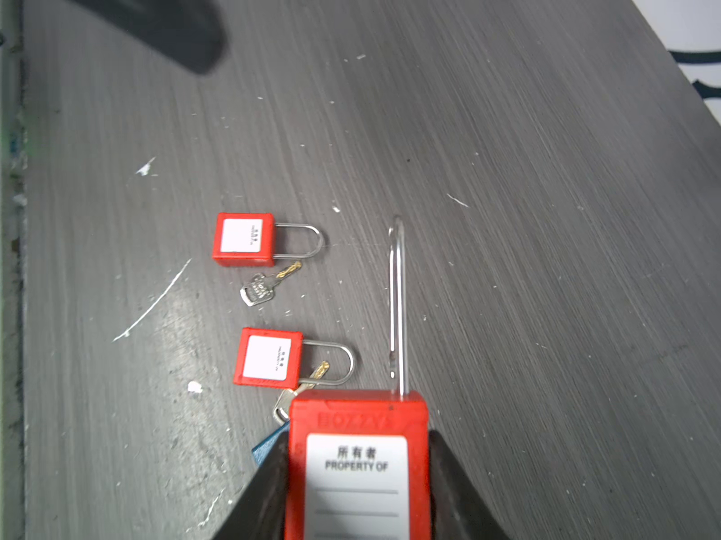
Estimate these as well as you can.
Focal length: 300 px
**Question:** Which is closest to the camera between the spot at (x=87, y=513) and the spot at (x=587, y=396)?
**Answer:** The closer one is the spot at (x=87, y=513).

**Question:** Camera-wise, the spot at (x=492, y=53) or the spot at (x=570, y=507), which is closer?
**Answer:** The spot at (x=570, y=507) is in front.

**Question:** Straight-line distance, the spot at (x=587, y=396) to the spot at (x=492, y=53)? (Unit: mm)
**Answer:** About 353 mm, straight-line.

